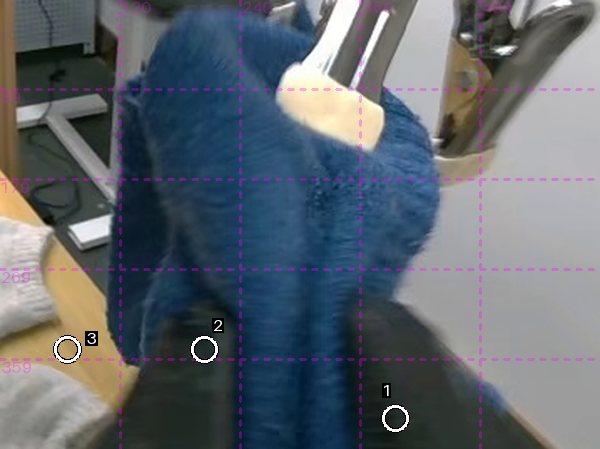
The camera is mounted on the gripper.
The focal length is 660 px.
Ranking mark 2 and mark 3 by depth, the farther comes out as mark 3.
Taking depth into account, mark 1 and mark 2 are 2.4 centimeters apart.
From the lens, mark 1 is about 7.4 centimeters away.
